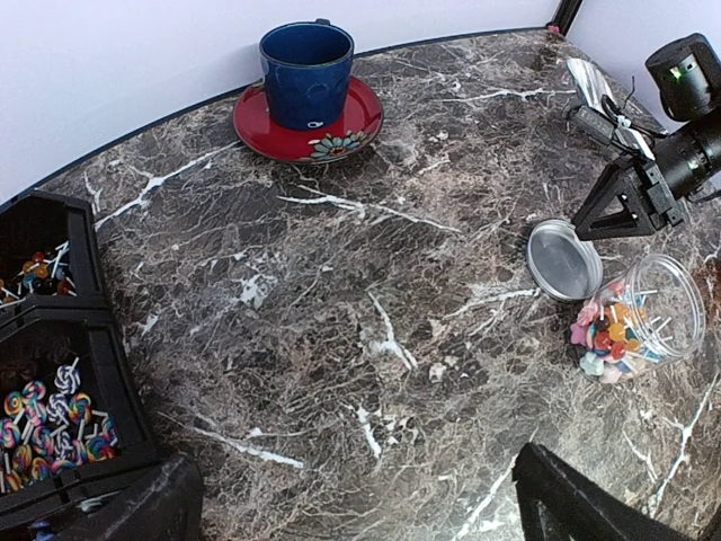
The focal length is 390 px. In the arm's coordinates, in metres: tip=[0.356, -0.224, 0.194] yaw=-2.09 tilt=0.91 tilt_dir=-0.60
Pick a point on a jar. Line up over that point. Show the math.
Jar: pixel (642, 324)
Going straight down, the gripper lands at: (333, 467)
Offset right in the picture ≈ 0.217 m
Offset up in the picture ≈ 0.073 m
Picture right, in the arm's axes = (cos(yaw), sin(yaw)) = (cos(-2.09), sin(-2.09)) = (-0.496, -0.868)
Picture up, in the arm's axes = (-sin(yaw), cos(yaw)) = (0.868, -0.496)
Move = offset right × picture right + offset up × picture up = 0.217 × (-0.496, -0.868) + 0.073 × (0.868, -0.496) = (-0.044, -0.225) m
New position = tip + move = (0.356, -0.224) + (-0.044, -0.225) = (0.312, -0.449) m
Length of the move = √((-0.044)² + (-0.225)²) = 0.229 m
Already lined up (within 0.02 m)? 0.229 ≥ 0.02, so no
